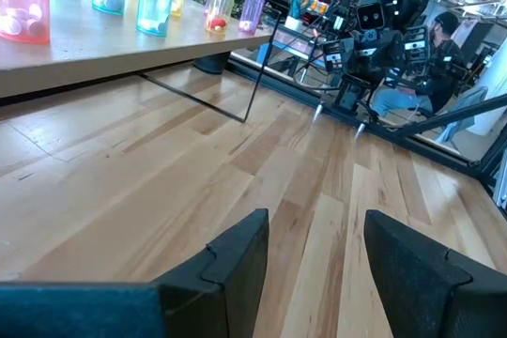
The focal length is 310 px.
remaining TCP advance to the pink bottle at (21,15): 2.2 in
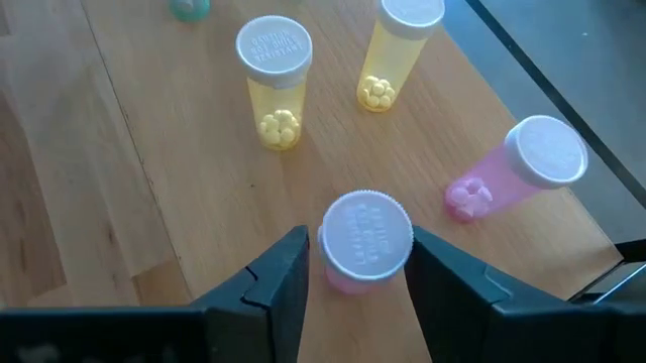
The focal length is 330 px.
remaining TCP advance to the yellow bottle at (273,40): 1.0 in
